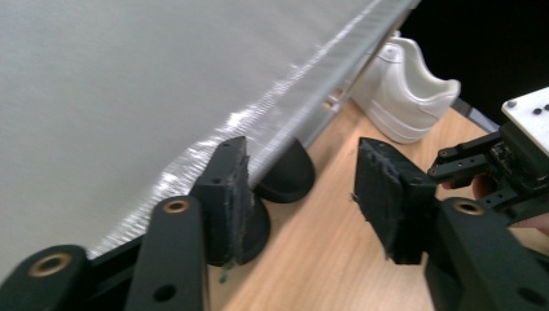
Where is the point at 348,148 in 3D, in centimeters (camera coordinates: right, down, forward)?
(10.8, -1.1, 41.1)

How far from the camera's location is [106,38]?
16.3cm

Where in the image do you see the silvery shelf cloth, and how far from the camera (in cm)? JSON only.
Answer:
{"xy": [128, 83], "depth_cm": 15.3}

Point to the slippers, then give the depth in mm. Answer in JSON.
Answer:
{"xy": [285, 175], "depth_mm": 321}

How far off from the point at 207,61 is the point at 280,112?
0.183 ft

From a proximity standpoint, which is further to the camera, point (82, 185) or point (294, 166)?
point (294, 166)

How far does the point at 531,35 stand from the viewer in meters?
0.904

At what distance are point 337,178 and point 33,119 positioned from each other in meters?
0.323

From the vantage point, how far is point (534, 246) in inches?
16.03

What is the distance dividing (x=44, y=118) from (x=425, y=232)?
16.7 cm

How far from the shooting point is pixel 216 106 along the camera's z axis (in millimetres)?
161

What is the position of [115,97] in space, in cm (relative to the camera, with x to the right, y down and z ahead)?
(-8.4, -3.0, 14.8)

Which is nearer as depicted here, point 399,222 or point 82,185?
point 399,222

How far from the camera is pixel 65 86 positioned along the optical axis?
0.144 m

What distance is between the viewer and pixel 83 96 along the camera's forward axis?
0.472 feet

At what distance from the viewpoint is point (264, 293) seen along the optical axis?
0.959 ft

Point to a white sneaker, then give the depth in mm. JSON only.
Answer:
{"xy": [404, 91], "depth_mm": 376}

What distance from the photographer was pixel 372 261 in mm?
337

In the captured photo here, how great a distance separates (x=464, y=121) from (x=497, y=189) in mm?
306

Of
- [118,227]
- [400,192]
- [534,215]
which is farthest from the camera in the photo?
[534,215]
